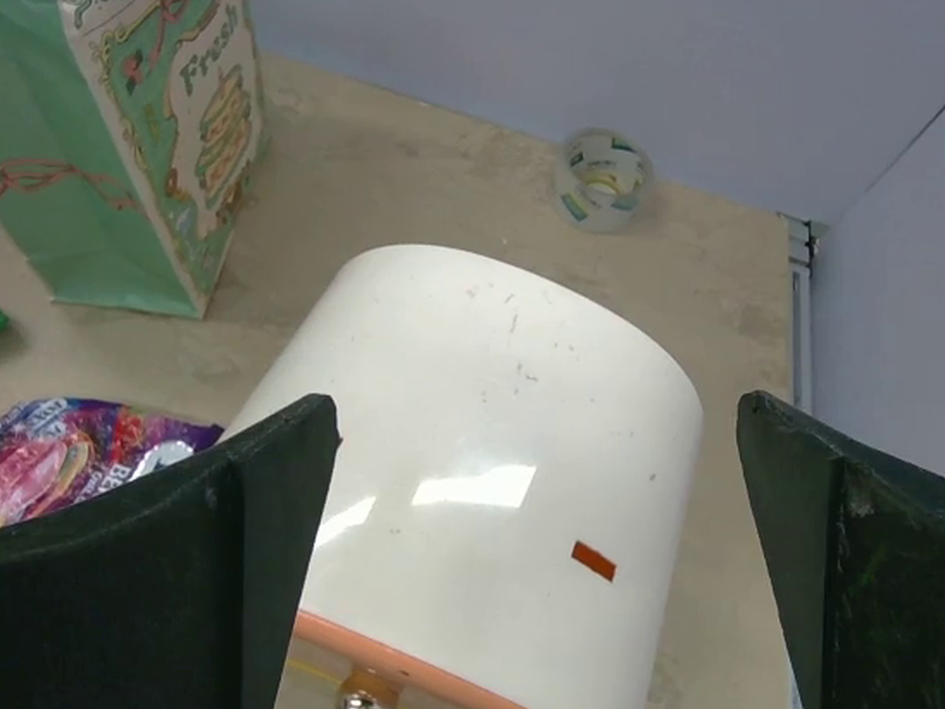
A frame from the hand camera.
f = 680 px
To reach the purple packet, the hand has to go left.
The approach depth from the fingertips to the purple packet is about 120 millimetres.
